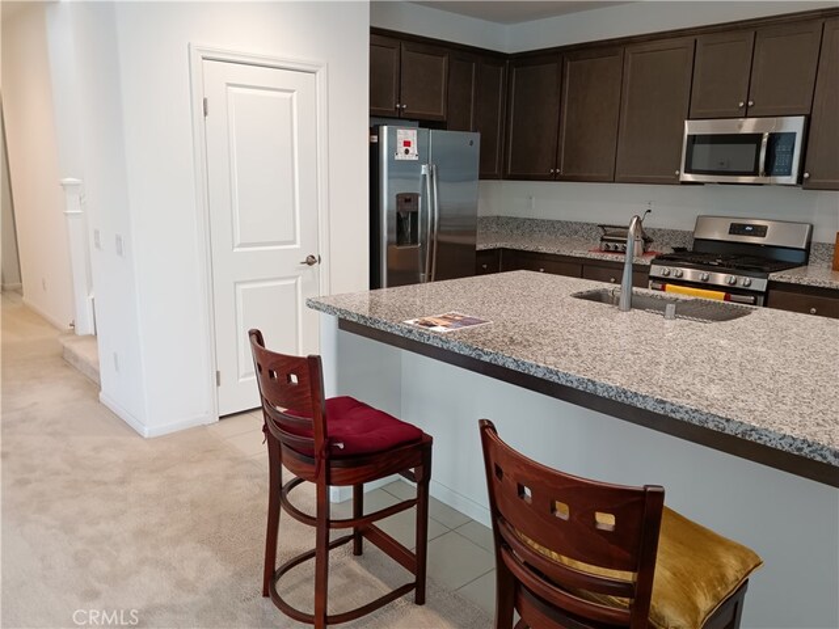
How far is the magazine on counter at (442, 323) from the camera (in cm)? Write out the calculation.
Endpoints: (405, 320), (490, 323)
Real size ≈ 27.9 cm
Size in pixels = sqrt((490 - 405)^2 + (323 - 320)^2) = 85 px
Focal length ≈ 650 px
Distance from the camera = focal length * real size / size in pixels = 650 * 27.9 / 85 = 213.4 cm
